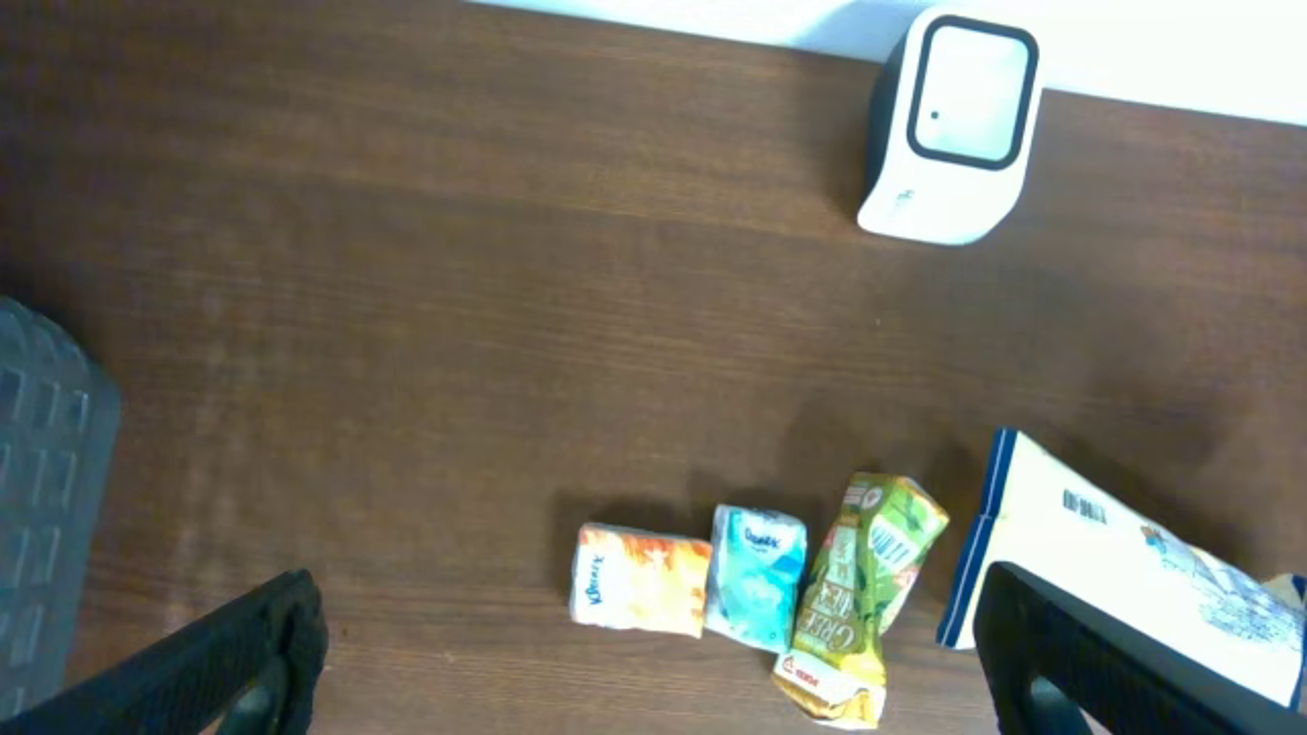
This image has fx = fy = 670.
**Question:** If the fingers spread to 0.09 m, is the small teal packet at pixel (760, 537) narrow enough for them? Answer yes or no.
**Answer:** Yes

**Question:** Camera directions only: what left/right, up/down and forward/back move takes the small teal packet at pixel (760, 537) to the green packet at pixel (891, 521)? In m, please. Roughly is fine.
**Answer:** 0.07 m to the right, then 0.01 m up, then 0.02 m back

